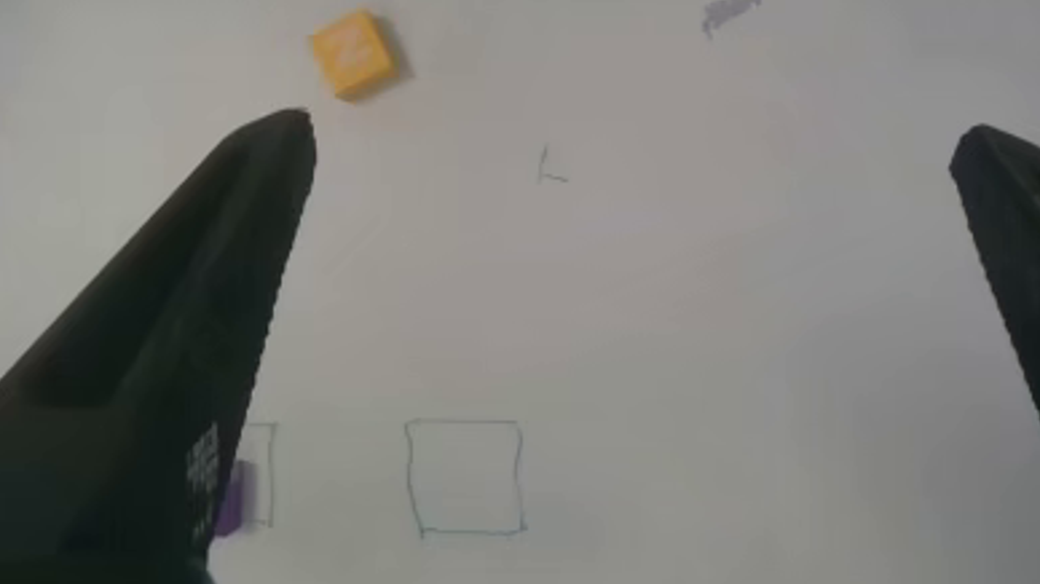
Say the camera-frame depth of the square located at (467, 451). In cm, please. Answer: 37.5 centimetres
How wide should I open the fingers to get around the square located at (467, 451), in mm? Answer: 48 millimetres
